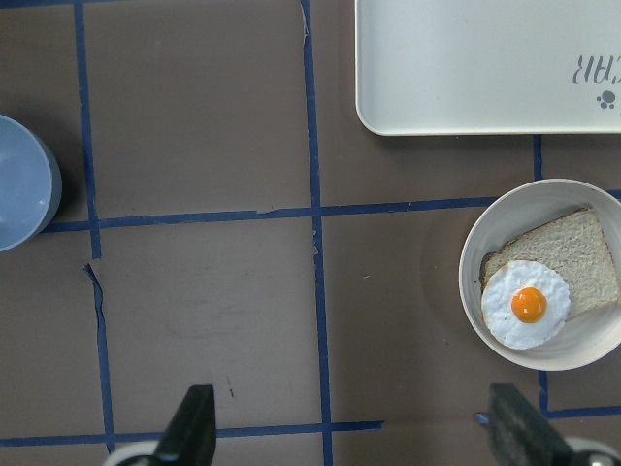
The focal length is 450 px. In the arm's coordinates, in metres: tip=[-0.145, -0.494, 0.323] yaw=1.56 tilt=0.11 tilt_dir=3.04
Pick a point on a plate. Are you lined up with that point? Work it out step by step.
Plate: pixel (582, 354)
Where the gripper would land: (324, 286)
Error right in the picture ≈ 0.272 m
Error up in the picture ≈ -0.075 m
Picture right, in the arm's axes = (cos(yaw), sin(yaw)) = (cos(1.56), sin(1.56)) = (0.011, 1.000)
Picture up, in the arm's axes = (-sin(yaw), cos(yaw)) = (-1.000, 0.011)
Move = error right × picture right + error up × picture up = 0.272 × (0.011, 1.000) + (-0.075) × (-1.000, 0.011) = (0.078, 0.271) m
New position = tip + move = (-0.145, -0.494) + (0.078, 0.271) = (-0.067, -0.223) m
Length of the move = √(0.078² + 0.271²) = 0.282 m
Lined up (within 0.02 m)? 0.282 ≥ 0.02, so no
